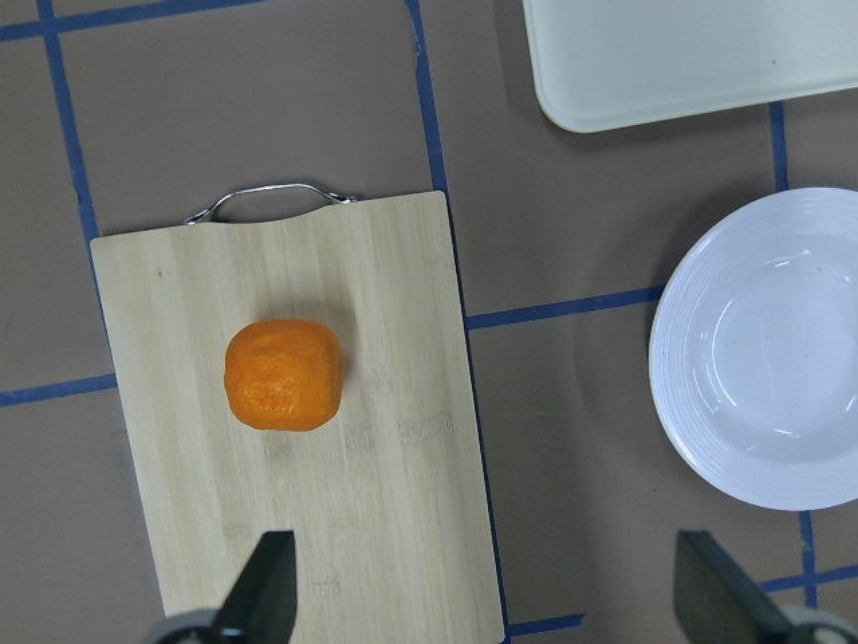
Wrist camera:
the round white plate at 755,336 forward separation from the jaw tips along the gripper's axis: 29.5 centimetres
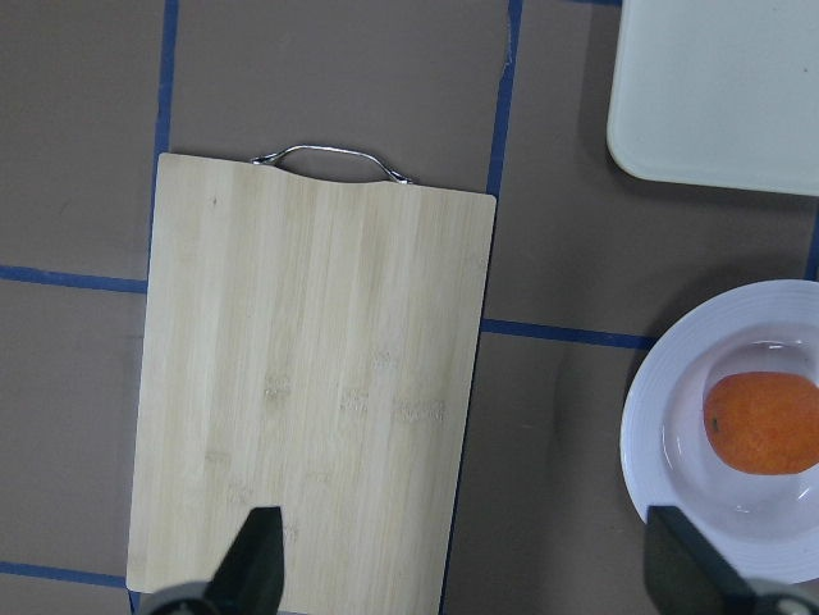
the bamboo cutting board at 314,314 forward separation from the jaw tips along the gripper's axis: 27.6 centimetres
